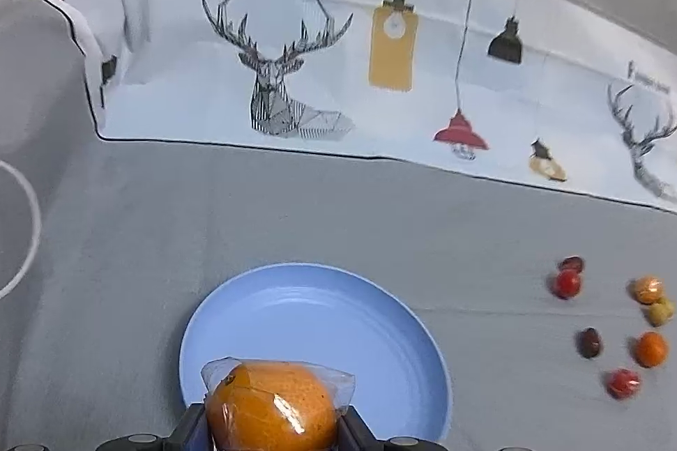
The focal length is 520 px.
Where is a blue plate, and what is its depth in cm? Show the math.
Location: (281, 312)
Opposite edges: (189, 322), (446, 369)
Size in pixels = √((446 − 189)² + (369 − 322)²) = 261 px
Real size ≈ 20.0 cm
Depth = focal length × real size / size in pixels = 520 × 20.0 / 261 = 39.8 cm
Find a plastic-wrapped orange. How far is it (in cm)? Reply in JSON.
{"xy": [273, 416], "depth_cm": 12.2}
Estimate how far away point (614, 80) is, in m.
0.643
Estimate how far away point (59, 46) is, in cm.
39.8
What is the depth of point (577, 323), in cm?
47.8
